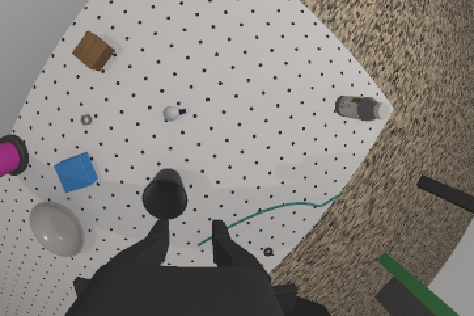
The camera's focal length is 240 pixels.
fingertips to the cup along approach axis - 280 mm.
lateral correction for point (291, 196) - Right.
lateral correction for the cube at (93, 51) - Left 177 mm.
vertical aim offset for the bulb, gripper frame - Up 97 mm.
